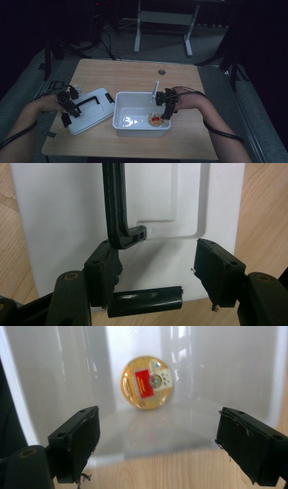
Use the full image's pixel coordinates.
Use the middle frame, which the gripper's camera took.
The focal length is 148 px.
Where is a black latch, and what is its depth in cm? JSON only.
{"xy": [146, 301], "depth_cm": 13.3}
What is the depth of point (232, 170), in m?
0.125
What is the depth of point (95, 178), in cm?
11.6
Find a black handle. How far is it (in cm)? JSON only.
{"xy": [115, 210], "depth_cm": 6.7}
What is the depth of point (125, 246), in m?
0.076
